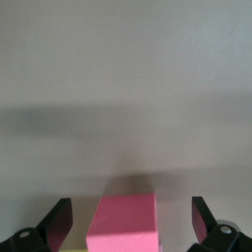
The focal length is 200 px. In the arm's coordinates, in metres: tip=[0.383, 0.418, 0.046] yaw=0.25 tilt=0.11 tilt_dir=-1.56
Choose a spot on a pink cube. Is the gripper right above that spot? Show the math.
Pink cube: pixel (124, 222)
Spot straight below the gripper: (135, 173)
Gap right in the image ≈ -0.006 m
Gap up in the image ≈ -0.019 m
Image right, in the arm's axes = (cos(yaw), sin(yaw)) = (cos(0.25), sin(0.25)) = (0.969, 0.247)
Image up, in the arm's axes = (-sin(yaw), cos(yaw)) = (-0.247, 0.969)
Move = gap right * image right + gap up * image up = -0.006 * (0.969, 0.247) + (-0.019) * (-0.247, 0.969) = (-0.001, -0.020) m
New position = tip + move = (0.383, 0.418) + (-0.001, -0.020) = (0.382, 0.398) m
Distance to move = sqrt((-0.001)^2 + (-0.020)^2) = 0.02002 m
Lined up (within 0.02 m)? 0.02002 >= 0.02, so no
